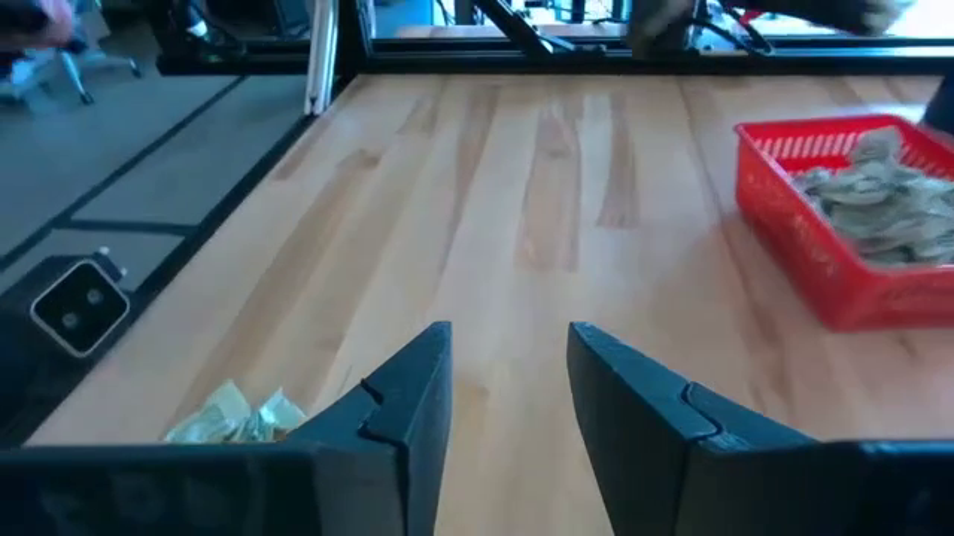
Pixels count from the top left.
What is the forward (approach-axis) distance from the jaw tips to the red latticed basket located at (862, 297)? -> 4.6 in
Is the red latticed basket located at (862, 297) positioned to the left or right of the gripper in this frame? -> right
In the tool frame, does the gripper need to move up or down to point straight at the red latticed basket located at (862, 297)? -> down
